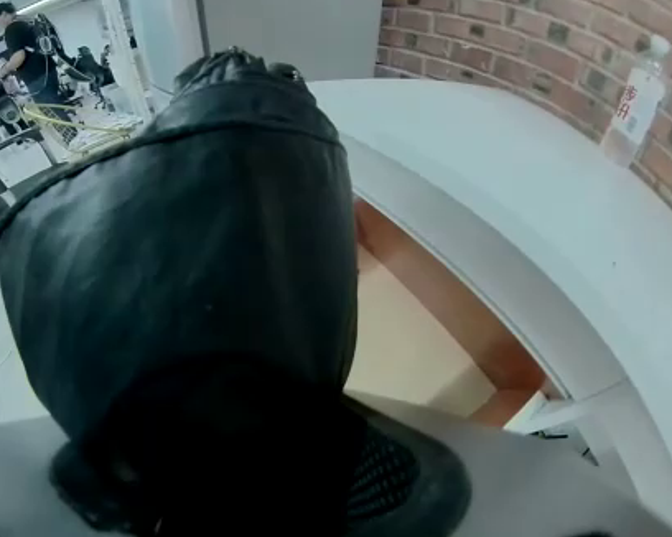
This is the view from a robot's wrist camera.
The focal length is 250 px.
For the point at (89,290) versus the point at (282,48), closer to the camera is the point at (89,290).
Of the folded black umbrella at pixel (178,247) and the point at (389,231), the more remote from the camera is the point at (389,231).
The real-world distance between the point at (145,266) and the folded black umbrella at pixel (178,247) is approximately 0.011 m.
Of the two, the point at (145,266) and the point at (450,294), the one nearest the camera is the point at (145,266).
